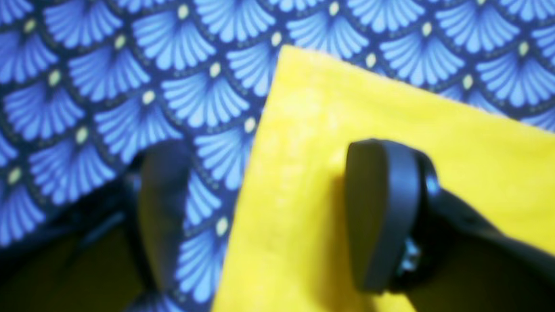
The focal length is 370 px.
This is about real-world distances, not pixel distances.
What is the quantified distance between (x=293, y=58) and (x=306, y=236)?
0.226ft

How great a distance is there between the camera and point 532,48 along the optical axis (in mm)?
151

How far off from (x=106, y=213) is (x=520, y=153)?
0.139m

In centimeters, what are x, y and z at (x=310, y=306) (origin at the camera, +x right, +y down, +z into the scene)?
(1.1, 5.0, 11.8)

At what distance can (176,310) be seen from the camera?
11.8 cm

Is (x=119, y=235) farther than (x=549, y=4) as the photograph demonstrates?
No

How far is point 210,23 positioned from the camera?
0.149m

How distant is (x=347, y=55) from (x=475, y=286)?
10.2cm

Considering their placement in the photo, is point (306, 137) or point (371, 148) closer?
point (371, 148)

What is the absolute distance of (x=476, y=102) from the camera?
0.143m

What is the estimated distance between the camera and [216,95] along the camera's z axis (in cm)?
14.0

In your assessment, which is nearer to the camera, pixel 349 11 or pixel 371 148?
pixel 371 148

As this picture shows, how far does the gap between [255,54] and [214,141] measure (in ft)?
0.126

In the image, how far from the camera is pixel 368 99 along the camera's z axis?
0.142 metres

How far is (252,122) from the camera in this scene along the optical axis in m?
0.138

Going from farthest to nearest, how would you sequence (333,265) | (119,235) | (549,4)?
(549,4) > (333,265) > (119,235)

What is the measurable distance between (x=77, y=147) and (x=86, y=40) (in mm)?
43

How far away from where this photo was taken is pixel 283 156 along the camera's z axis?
134 mm

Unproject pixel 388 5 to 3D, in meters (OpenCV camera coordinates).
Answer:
(0.045, -0.061, 0.155)

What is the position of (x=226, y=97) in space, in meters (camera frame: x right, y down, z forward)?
(-0.019, -0.022, 0.140)

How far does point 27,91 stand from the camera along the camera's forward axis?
137 mm

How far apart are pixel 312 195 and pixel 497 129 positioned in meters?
0.074

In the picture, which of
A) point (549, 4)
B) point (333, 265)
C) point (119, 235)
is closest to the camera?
point (119, 235)
